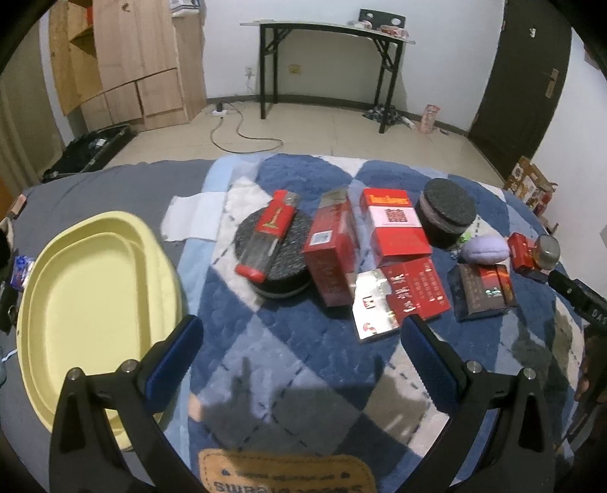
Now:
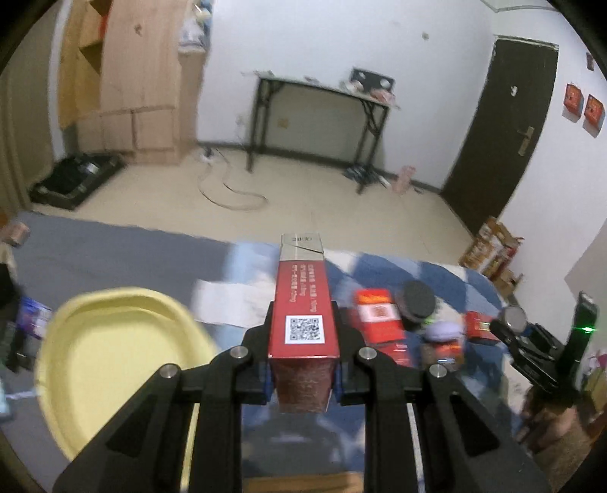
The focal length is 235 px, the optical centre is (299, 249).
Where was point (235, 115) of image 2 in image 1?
[243, 67]
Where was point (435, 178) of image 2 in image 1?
[461, 120]
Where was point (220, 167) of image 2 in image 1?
[233, 119]
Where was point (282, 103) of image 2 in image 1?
[291, 49]
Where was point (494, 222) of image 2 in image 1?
[527, 162]
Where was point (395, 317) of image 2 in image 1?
[419, 224]
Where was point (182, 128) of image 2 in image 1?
[189, 87]
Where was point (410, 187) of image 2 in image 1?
[436, 128]
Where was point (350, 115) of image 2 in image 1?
[365, 55]
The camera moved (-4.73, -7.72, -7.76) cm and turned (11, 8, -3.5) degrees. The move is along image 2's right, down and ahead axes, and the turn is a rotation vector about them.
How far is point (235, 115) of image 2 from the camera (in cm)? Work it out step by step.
Match in image 1: (243, 67)
Lens distortion: too large to triangulate
Estimated depth ≈ 174.8 cm
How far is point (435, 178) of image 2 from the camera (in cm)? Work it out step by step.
Match in image 1: (461, 120)
Lens distortion: too large to triangulate
Estimated depth ≈ 222.5 cm
